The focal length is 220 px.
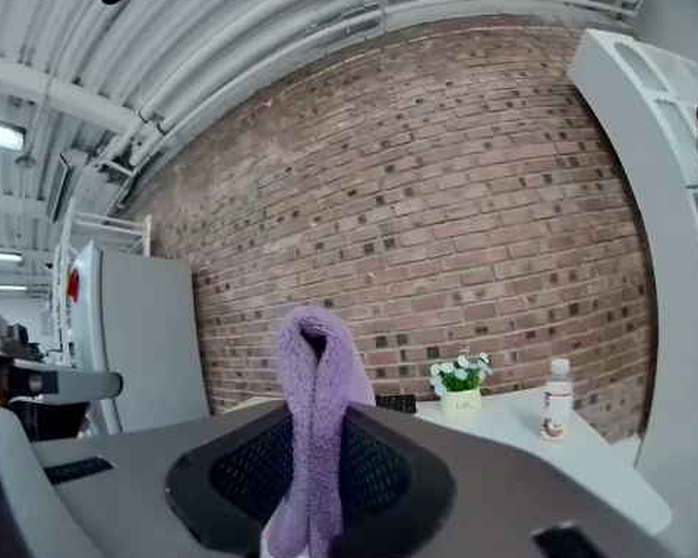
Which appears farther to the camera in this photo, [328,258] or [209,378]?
[209,378]

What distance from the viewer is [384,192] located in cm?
84.1

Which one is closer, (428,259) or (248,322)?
(428,259)

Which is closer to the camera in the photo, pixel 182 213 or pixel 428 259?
pixel 428 259

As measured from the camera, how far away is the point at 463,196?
2.487 ft

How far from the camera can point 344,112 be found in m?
0.92

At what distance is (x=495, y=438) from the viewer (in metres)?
0.42

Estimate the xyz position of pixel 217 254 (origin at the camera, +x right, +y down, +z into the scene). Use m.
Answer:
(-0.711, -0.143, 1.071)

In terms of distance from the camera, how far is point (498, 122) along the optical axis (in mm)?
727

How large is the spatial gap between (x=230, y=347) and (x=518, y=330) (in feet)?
4.11

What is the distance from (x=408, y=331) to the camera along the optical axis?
30.67 inches

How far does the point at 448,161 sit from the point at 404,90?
1.416ft

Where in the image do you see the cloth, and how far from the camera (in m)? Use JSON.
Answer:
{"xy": [315, 421], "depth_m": 0.081}

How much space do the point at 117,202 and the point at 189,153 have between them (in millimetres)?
1090

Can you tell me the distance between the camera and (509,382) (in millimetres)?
661

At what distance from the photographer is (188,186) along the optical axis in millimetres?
1213

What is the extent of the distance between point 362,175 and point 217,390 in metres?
1.32

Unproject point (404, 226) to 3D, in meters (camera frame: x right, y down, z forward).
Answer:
(0.207, -0.195, 0.811)
